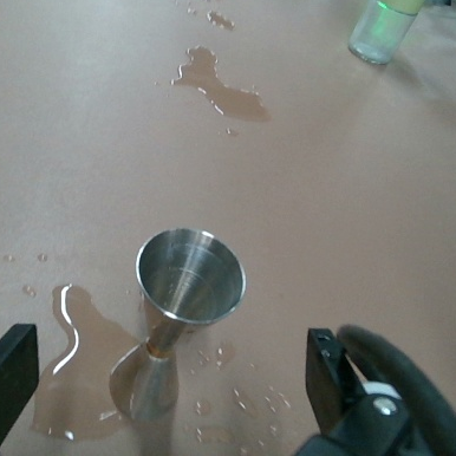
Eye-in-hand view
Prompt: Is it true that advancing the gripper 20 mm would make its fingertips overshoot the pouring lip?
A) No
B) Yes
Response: A

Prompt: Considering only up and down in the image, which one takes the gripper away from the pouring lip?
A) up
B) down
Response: B

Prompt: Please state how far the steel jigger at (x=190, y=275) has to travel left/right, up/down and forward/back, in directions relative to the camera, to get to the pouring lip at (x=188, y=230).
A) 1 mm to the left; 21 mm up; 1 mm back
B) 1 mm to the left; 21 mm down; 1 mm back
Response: A

